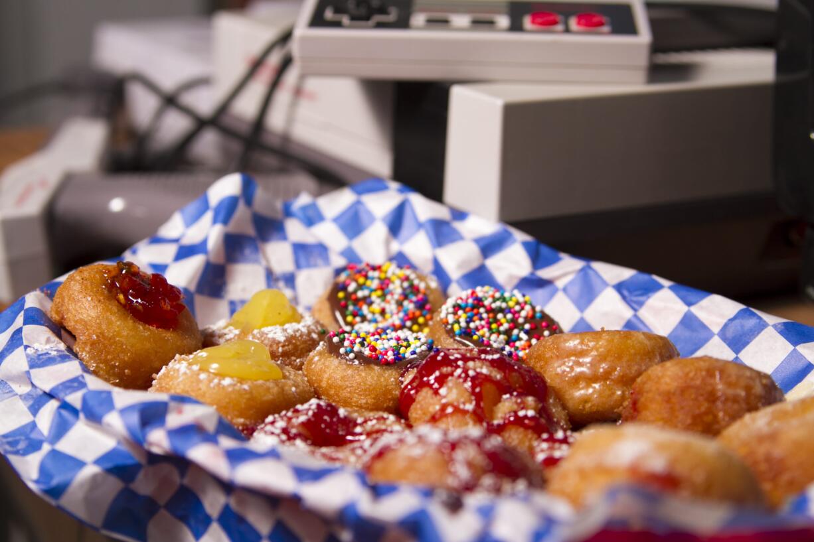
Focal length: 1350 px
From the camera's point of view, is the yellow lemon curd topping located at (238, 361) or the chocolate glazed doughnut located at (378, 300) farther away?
The chocolate glazed doughnut.
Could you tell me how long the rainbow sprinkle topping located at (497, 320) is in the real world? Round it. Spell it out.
Four centimetres.
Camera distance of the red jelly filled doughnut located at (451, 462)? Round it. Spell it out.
Thirty-one centimetres.
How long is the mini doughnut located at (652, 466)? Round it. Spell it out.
Four centimetres.
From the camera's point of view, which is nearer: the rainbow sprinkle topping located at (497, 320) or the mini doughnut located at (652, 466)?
The mini doughnut.
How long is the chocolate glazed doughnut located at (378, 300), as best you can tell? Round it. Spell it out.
Four centimetres.
